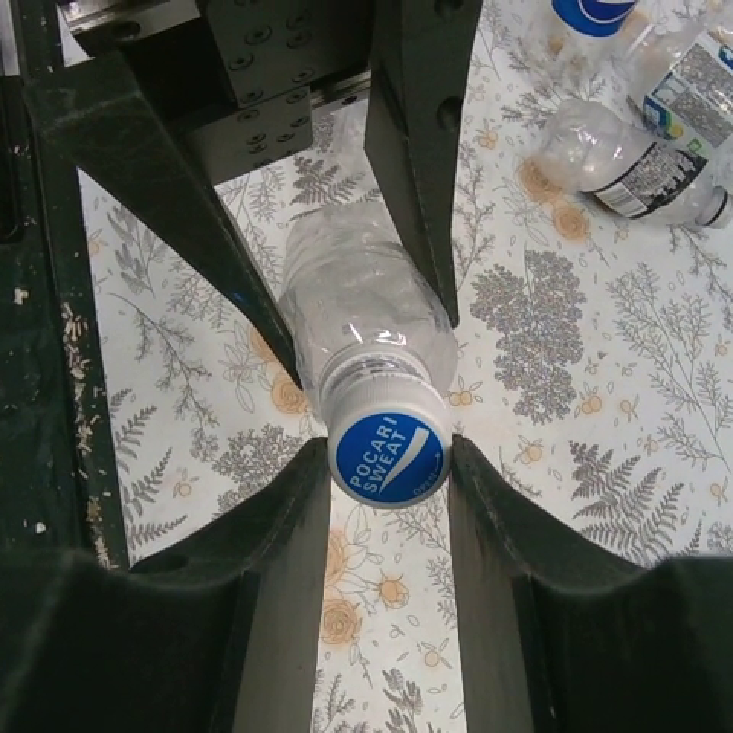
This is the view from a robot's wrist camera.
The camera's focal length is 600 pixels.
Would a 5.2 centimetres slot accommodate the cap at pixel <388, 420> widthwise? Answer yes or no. yes
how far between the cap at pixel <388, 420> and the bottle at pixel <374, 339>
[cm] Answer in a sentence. The distance is about 3.8 centimetres.
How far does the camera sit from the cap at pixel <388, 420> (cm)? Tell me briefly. Somewhere near 13.3 centimetres.
